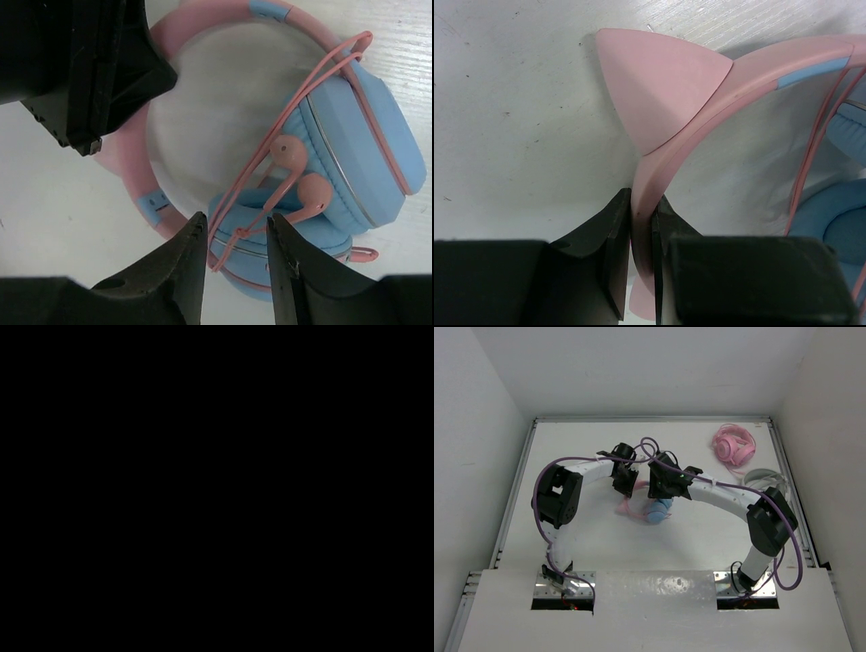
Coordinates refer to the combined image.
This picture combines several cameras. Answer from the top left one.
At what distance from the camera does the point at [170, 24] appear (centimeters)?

20.6 cm

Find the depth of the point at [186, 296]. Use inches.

3.8 in

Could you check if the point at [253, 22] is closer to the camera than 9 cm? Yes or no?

no

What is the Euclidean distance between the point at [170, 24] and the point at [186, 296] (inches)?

6.5 in

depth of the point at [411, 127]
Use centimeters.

19.7 cm

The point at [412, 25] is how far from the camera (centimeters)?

18.3 cm

